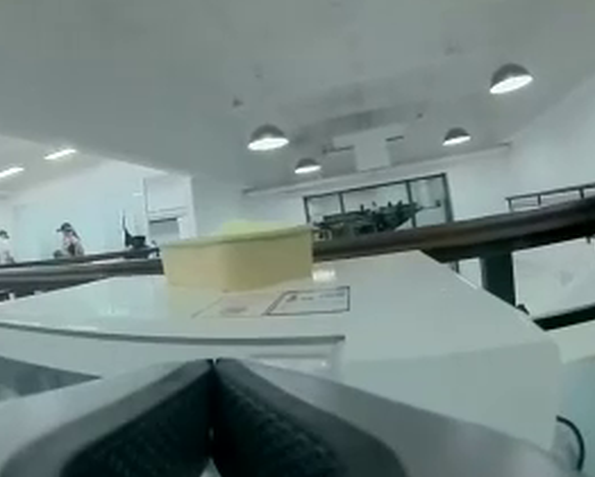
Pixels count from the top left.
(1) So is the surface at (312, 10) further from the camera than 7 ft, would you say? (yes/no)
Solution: yes
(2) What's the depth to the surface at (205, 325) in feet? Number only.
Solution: 0.6
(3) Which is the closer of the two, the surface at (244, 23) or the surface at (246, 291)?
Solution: surface at (246, 291)
